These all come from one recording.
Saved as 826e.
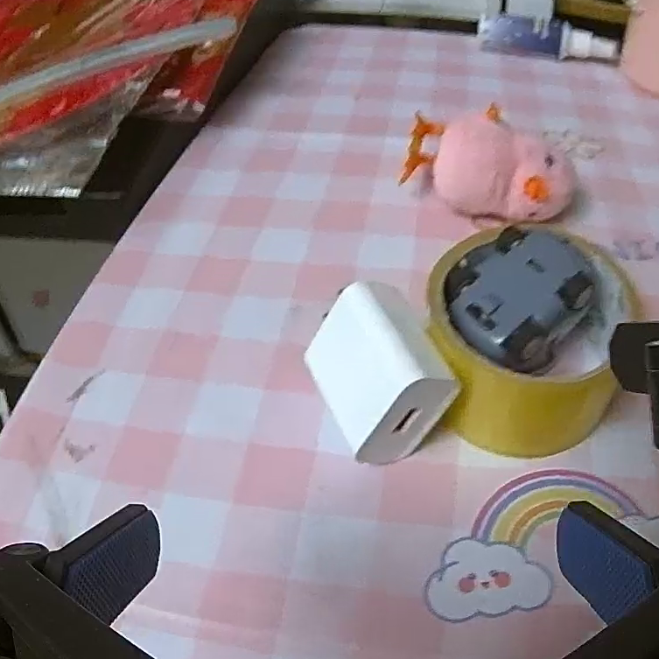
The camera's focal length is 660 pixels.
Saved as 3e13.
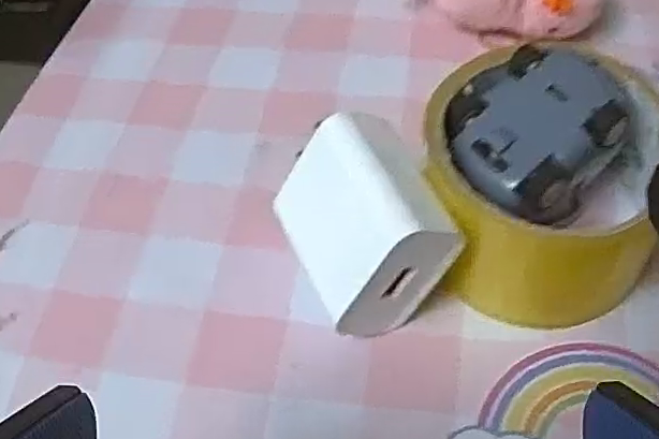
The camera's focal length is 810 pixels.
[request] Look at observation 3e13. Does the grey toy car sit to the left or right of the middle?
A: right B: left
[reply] A
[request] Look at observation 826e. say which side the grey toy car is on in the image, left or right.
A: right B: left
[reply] A
